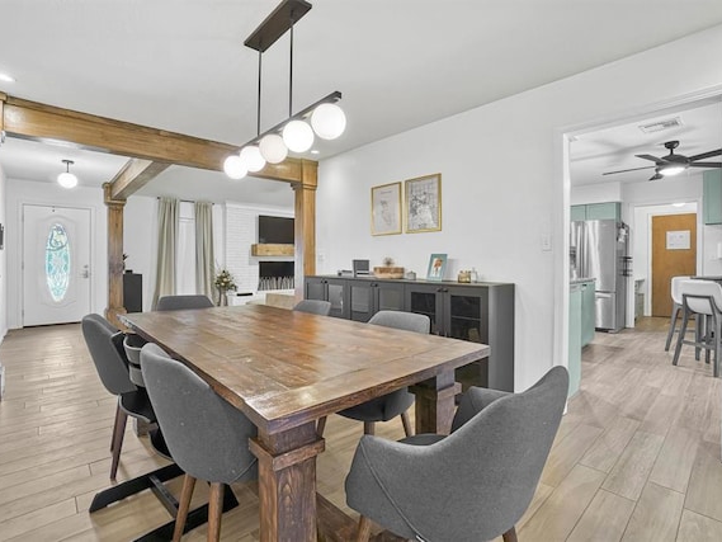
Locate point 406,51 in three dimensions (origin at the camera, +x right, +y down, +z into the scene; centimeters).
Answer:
(29, -139, 236)

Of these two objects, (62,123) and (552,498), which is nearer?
(552,498)

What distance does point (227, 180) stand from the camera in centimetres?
584

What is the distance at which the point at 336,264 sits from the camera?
15.6ft

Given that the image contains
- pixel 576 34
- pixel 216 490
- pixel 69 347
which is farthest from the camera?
pixel 69 347

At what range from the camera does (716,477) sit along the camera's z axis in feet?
6.35

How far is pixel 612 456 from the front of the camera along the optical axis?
2.16 metres

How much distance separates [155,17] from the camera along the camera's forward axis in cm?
200

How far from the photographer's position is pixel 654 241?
23.8 feet

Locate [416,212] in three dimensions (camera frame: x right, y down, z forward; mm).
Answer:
(567, -591, 3784)

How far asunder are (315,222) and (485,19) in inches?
131

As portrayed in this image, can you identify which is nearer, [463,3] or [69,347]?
[463,3]

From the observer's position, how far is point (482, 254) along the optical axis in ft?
10.6

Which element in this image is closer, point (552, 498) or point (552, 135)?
point (552, 498)

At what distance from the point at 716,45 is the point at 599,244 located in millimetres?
4240

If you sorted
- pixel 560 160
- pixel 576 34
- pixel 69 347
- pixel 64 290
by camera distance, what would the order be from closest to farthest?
pixel 576 34 → pixel 560 160 → pixel 69 347 → pixel 64 290

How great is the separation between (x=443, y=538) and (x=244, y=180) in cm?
575

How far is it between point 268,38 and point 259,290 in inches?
258

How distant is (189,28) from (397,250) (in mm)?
2607

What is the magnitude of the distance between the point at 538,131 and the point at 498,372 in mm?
1867

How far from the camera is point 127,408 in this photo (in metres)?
1.81

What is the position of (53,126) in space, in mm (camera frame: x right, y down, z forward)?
(-2580, -1216, 3140)

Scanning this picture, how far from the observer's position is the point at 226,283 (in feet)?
24.6
